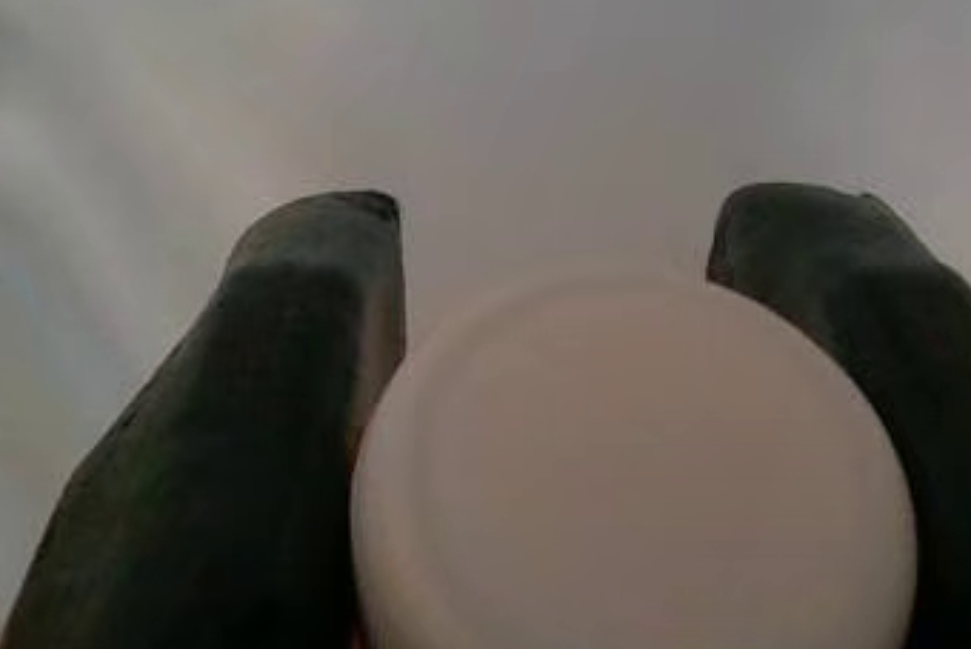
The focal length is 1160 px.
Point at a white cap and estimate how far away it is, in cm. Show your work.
Position in the image: (632, 516)
Edge pixels: (358, 567), (912, 567)
Apparent size = 912 - 358 = 554 px
Actual size ≈ 2.8 cm
Distance from the camera = focal length · actual size / apparent size = 1160 · 2.8 / 554 = 5.9 cm
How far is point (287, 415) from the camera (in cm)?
6.3
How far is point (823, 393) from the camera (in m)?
0.06
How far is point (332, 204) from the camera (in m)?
0.09
